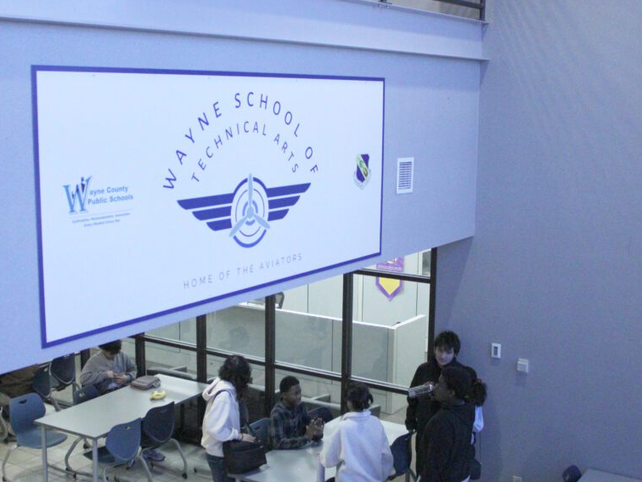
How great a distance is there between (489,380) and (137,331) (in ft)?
12.3

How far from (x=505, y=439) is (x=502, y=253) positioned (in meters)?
1.47

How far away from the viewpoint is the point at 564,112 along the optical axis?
6.04 m

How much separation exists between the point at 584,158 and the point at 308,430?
2883 millimetres

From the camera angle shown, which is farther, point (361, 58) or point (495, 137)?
point (495, 137)

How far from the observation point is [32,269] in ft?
10.2

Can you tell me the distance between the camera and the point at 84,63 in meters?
3.25

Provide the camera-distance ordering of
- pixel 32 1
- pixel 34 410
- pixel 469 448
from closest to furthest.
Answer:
pixel 32 1 < pixel 469 448 < pixel 34 410

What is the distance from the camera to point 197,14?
12.1 ft

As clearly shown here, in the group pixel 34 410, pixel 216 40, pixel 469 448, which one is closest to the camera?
pixel 216 40

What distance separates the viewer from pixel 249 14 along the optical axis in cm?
400

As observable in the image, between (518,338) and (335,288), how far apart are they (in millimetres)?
1678

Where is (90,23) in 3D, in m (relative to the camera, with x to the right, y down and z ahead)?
(-0.90, -0.85, 3.21)

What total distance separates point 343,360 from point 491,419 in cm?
137

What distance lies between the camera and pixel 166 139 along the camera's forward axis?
144 inches

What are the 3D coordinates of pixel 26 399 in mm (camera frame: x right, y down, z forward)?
(-2721, 1468, 7498)

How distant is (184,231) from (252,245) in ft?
1.69

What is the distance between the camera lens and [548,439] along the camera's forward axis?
6333 millimetres

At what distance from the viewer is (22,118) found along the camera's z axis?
3015 millimetres

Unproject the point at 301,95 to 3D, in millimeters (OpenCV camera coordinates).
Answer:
(-104, -784, 4467)

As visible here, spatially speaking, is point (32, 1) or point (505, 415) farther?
point (505, 415)

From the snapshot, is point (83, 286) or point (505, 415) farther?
point (505, 415)

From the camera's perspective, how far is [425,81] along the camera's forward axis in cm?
559
